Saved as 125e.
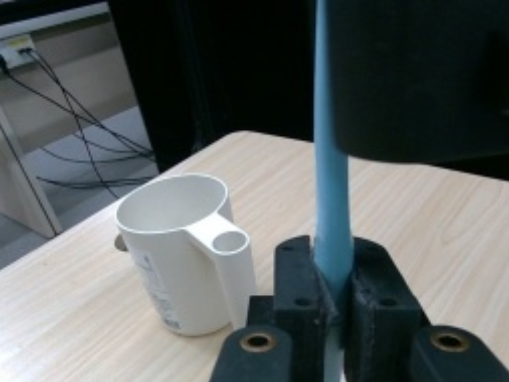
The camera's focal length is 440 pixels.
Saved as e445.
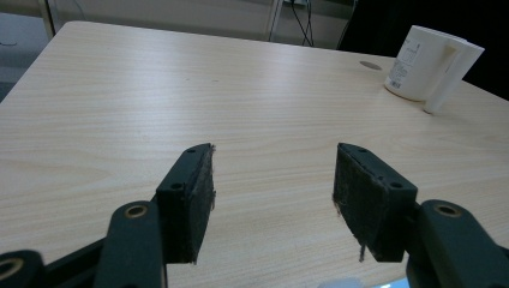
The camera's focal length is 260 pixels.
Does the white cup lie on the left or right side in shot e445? right
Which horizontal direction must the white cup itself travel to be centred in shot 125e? right
